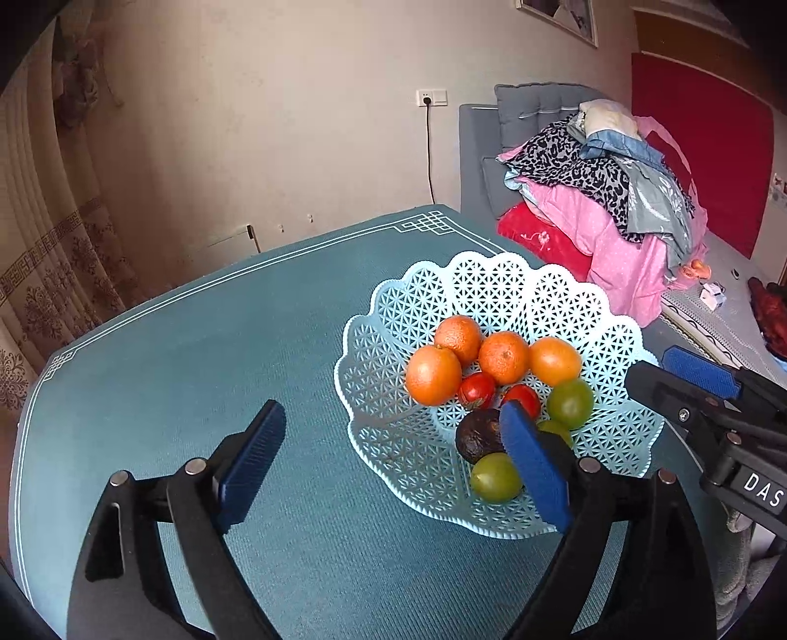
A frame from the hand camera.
(1) Tell me how far it is between the dark avocado at (479, 436) and the teal tablecloth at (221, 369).
1: 0.130 m
2: 0.227 m
Solution: 2: 0.227 m
(2) Tell me how far it is between the large green fruit at (570, 404) and the big orange at (432, 375).
1: 0.044 m
2: 0.094 m
Solution: 2: 0.094 m
(3) Which one is closer to the lens, the big orange or the dark avocado, in this image?
1: the big orange
2: the dark avocado
Solution: 2: the dark avocado
(4) Out of the pale blue lattice basket and the large green fruit, which is closer in?
1: the pale blue lattice basket
2: the large green fruit
Solution: 2: the large green fruit
(5) What's the camera depth reading for the teal tablecloth?
1: 0.139 m
2: 0.249 m
3: 0.078 m
4: 0.444 m
Solution: 2: 0.249 m
